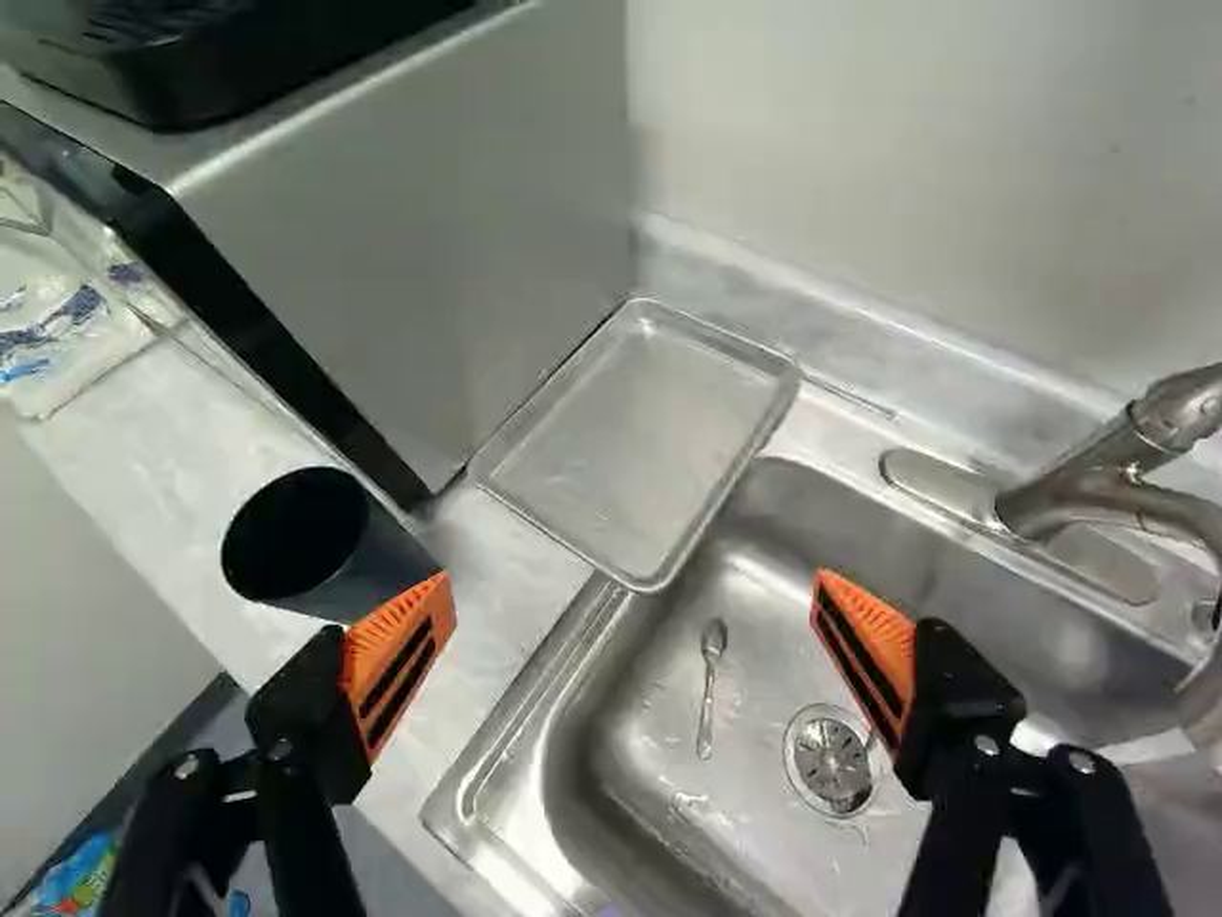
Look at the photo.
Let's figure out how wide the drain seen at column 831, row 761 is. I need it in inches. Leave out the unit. 3.9
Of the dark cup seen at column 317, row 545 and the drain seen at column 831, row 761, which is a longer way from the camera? drain
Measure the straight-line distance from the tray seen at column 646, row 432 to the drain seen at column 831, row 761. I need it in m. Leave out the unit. 0.446
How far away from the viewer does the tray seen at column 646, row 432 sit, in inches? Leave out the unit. 19.9
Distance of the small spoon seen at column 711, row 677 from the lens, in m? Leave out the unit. 0.580
